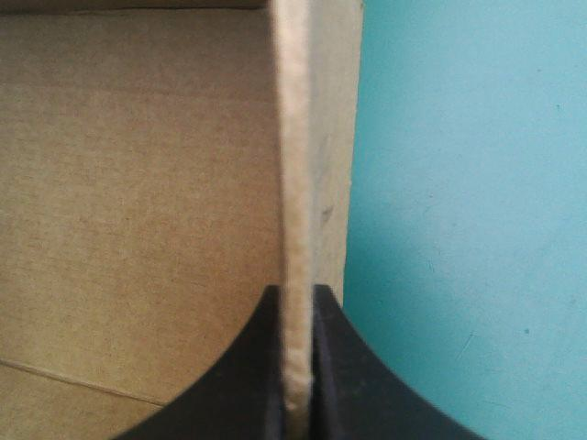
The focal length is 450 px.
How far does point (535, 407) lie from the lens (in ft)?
1.01

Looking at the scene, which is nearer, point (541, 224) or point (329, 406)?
point (329, 406)

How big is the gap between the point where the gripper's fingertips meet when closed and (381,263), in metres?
0.25

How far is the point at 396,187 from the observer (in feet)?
1.22

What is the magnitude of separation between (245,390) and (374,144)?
33.4cm

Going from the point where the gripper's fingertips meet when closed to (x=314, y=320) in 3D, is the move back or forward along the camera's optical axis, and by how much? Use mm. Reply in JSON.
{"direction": "back", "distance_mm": 24}

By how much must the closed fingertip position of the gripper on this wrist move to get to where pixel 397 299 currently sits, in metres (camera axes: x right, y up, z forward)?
(0.080, -0.046, 0.229)

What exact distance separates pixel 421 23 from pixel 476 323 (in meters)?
0.25

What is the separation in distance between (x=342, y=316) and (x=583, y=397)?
0.29 meters

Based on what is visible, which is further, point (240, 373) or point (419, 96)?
point (419, 96)

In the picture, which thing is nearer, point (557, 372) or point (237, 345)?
point (237, 345)

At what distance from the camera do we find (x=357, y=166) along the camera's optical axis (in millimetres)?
388

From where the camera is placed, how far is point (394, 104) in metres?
0.39

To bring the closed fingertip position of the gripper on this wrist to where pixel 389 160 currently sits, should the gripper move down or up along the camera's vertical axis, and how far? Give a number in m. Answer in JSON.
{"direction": "up", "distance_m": 0.064}

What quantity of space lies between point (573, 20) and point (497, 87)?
0.07 meters

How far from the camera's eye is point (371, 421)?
0.208 ft

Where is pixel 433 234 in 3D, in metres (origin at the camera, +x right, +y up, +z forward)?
(0.110, -0.028, 0.355)

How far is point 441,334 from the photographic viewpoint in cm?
33.7

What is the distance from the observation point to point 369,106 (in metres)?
0.40

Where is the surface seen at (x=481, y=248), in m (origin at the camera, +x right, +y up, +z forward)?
(0.142, -0.038, 0.343)

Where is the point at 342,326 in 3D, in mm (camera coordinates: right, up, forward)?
(10, -27, 95)

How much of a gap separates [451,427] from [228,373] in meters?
0.04

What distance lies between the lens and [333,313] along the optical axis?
102 millimetres

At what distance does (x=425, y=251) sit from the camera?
0.35 meters

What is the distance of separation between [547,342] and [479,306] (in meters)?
0.05
